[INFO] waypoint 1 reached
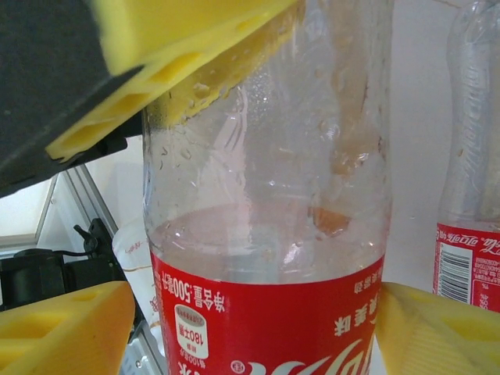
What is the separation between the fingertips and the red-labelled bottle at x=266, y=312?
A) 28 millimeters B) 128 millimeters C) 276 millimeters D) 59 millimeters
A
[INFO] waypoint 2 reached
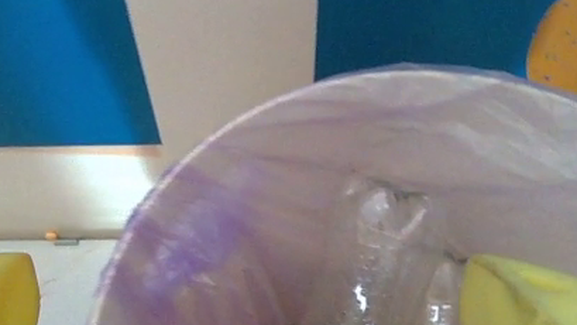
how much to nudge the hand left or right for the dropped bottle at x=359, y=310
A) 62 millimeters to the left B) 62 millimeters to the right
B
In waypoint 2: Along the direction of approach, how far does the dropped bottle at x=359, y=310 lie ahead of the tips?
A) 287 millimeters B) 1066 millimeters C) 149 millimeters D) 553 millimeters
C
